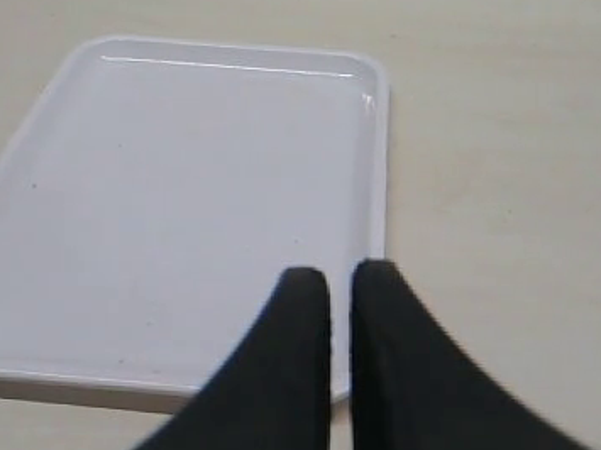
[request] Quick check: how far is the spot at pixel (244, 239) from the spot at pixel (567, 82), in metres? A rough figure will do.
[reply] It's about 0.26 m.
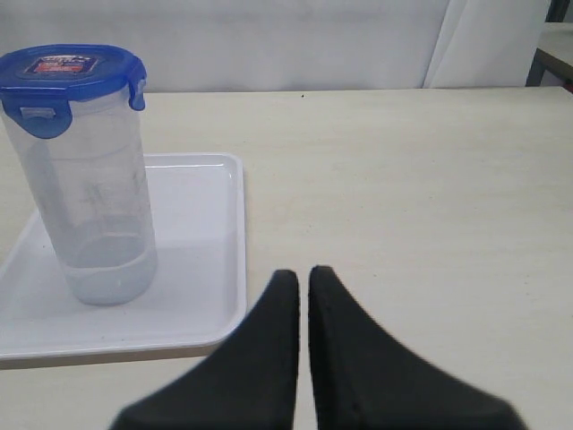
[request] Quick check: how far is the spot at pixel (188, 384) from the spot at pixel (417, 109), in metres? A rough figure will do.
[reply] It's about 0.68 m.
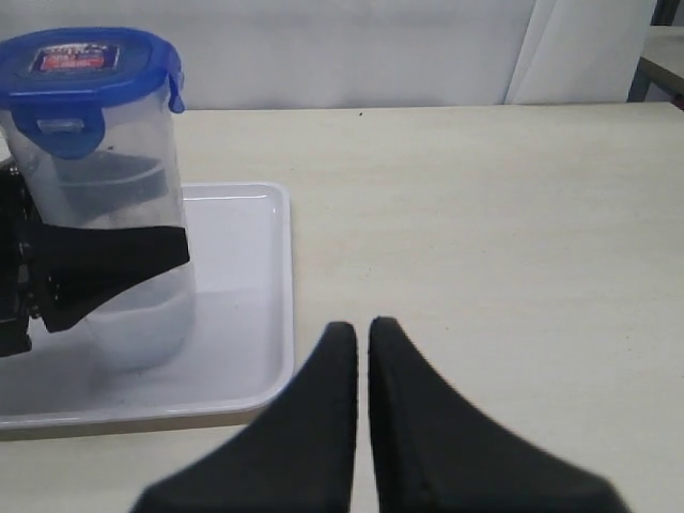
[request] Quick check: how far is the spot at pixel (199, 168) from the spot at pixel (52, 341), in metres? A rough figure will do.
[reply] It's about 0.26 m.
